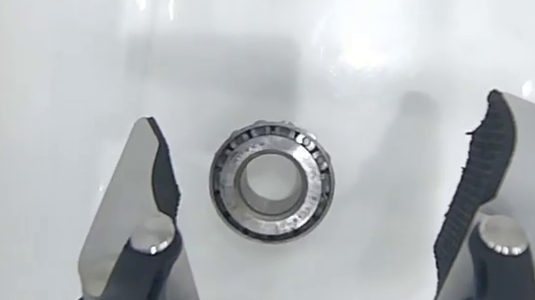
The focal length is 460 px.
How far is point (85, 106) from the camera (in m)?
0.150
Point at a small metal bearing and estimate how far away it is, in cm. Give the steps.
Position in the image: (270, 178)
Opposite edges: (211, 182), (332, 182)
Apparent span = 332 − 211 = 121 px
Physical span ≈ 3.6 cm
Distance from the camera = focal length × physical span ÷ apparent span = 460 × 3.6 ÷ 121 = 13.7 cm
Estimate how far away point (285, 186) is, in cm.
13.9
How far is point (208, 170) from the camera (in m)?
0.152
